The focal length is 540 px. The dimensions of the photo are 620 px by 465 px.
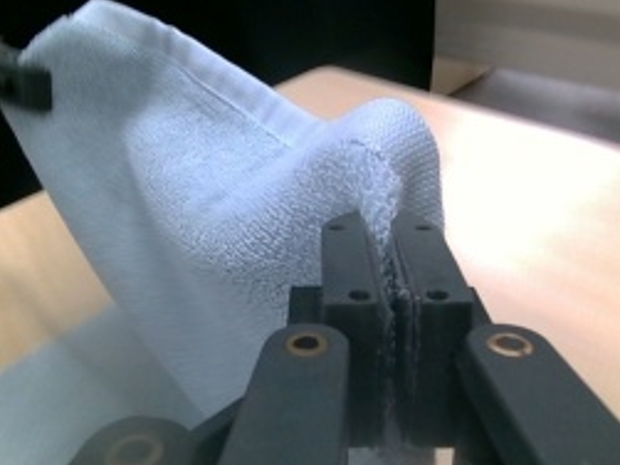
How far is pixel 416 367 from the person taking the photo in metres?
0.078

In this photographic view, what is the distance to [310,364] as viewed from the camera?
0.063 m

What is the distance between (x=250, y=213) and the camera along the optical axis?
129 mm

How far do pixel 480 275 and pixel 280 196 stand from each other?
0.959ft

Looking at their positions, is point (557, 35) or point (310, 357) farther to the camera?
point (557, 35)

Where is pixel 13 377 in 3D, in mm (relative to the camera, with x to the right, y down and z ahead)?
(-206, 100, 380)

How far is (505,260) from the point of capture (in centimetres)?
39.0

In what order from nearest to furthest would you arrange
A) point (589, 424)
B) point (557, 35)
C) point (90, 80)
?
point (589, 424) < point (90, 80) < point (557, 35)

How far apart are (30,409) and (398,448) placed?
34.5cm

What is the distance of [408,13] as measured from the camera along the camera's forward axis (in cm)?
132.3

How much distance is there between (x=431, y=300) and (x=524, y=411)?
0.024m

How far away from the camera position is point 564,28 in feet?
4.519

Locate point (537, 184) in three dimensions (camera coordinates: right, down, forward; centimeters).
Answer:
(19.7, -4.2, 45.8)

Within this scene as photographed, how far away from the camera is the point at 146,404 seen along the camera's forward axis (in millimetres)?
340

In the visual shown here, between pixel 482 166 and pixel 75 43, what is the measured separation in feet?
1.187

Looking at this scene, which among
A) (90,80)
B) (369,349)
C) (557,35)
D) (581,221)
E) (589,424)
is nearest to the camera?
(589,424)

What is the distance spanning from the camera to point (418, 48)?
4.583ft

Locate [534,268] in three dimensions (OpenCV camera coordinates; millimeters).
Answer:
(161, 26, 379)

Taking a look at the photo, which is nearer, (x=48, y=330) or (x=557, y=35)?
(x=48, y=330)

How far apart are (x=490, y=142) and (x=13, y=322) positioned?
0.452 m

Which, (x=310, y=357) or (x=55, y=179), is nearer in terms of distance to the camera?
(x=310, y=357)

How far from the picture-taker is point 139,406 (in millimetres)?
339

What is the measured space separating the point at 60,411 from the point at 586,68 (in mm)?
1488
